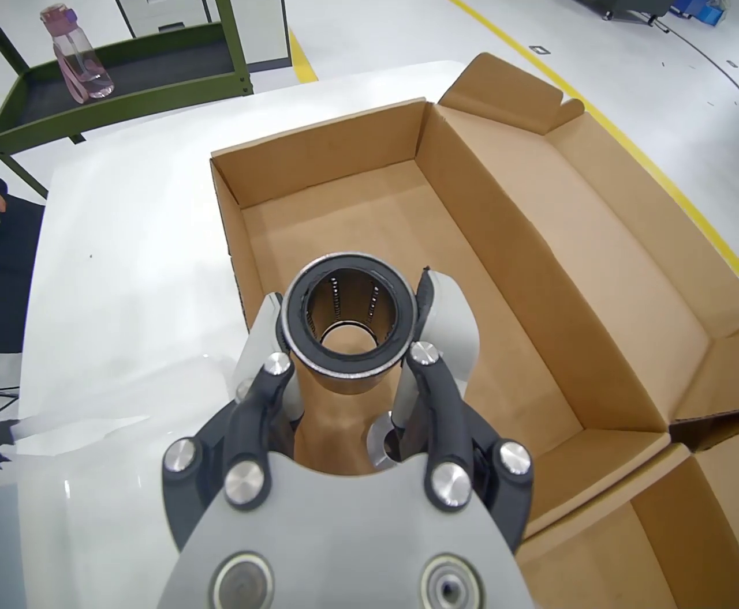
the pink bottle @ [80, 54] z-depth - 603 millimeters
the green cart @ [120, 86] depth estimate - 693 millimeters
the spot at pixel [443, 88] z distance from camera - 372 millimeters
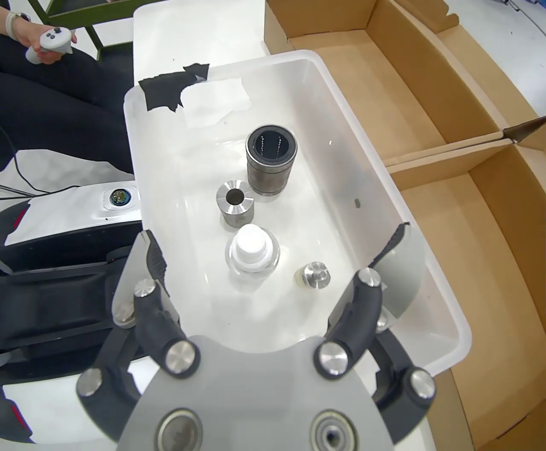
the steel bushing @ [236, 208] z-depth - 202 millimeters
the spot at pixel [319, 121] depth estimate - 227 millimeters
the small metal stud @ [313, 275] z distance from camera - 183 millimeters
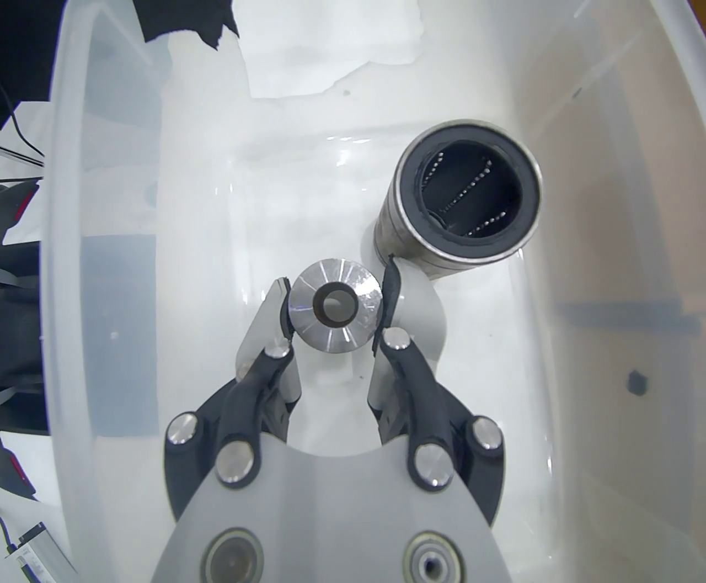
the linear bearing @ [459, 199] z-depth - 120 millimeters
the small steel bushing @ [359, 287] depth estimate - 106 millimeters
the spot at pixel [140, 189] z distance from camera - 154 millimeters
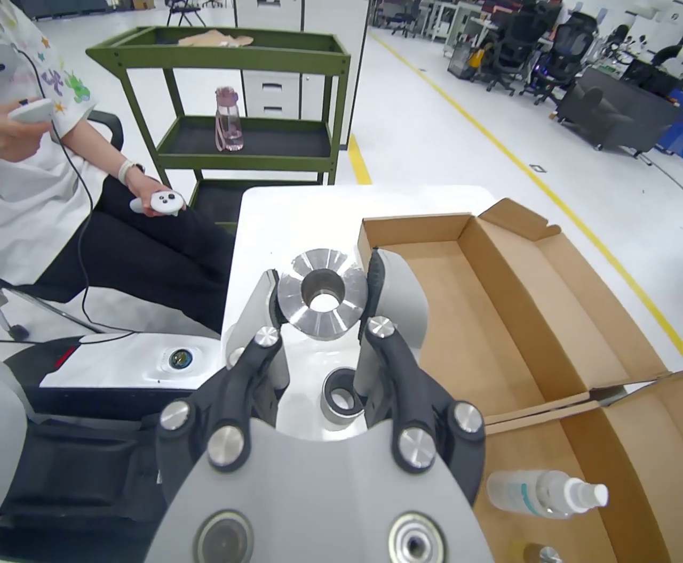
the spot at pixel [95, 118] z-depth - 681 millimeters
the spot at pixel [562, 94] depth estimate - 3042 millimeters
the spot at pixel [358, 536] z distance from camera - 44 millimeters
